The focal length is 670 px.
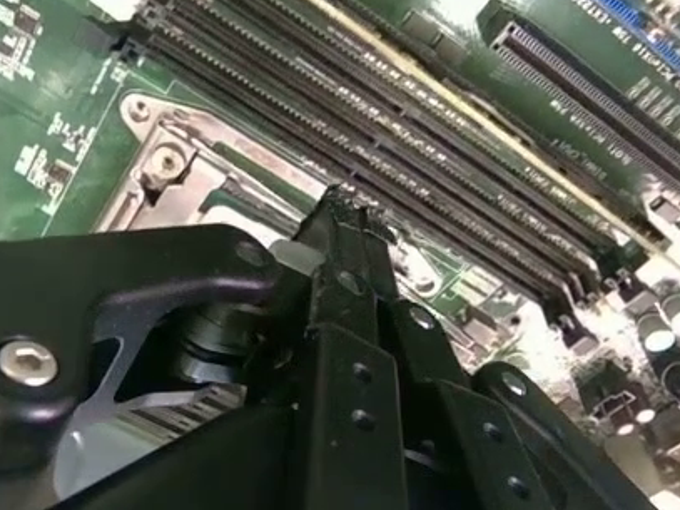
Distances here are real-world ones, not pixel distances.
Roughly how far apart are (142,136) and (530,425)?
117 millimetres

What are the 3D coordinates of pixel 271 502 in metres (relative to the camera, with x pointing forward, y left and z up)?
(0.072, 0.008, -0.027)

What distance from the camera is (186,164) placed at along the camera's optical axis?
0.17 metres

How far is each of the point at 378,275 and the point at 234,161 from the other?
5.7 cm

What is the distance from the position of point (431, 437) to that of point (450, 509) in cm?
1.3

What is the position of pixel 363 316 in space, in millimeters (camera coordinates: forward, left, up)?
(113, -4, -11)

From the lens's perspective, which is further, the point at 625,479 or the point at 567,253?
the point at 567,253

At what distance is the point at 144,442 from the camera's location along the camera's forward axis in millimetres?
229

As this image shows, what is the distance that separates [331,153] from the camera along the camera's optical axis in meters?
0.17

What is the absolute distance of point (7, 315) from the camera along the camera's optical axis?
7.2 centimetres

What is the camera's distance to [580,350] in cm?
18.9

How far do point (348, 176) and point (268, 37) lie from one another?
41mm

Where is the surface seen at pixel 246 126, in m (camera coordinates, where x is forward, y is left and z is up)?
(0.168, 0.024, 0.033)

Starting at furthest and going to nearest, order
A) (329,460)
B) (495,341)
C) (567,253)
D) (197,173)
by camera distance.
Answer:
(495,341) → (567,253) → (197,173) → (329,460)

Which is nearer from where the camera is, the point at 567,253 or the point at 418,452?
the point at 418,452

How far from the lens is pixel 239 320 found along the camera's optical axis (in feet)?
0.35

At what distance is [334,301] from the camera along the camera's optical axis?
0.11 m

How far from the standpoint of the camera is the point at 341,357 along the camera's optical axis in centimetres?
9.2

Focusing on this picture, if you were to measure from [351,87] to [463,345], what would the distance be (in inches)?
3.51

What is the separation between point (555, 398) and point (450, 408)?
146 millimetres

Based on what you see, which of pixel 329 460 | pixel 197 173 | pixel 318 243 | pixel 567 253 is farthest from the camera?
pixel 567 253

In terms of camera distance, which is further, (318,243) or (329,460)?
(318,243)

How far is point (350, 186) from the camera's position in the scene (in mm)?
177
